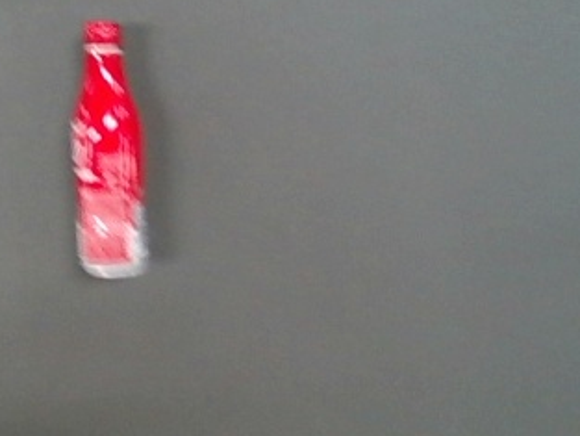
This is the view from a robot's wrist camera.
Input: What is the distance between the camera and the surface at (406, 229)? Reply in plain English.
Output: It's 606 millimeters away.
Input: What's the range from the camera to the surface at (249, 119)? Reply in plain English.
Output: I'd say 570 millimeters.
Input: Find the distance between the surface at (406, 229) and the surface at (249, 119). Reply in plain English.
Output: Looks like 158 millimeters.
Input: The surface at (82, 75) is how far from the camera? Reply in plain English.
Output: Its depth is about 542 millimeters.
